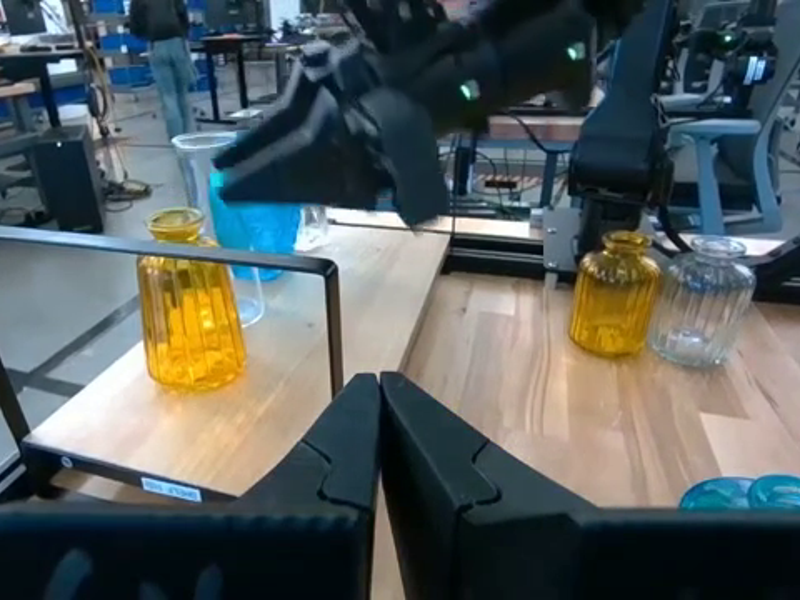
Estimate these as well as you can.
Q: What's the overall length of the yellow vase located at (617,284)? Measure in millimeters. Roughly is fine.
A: Roughly 102 mm at its longest.
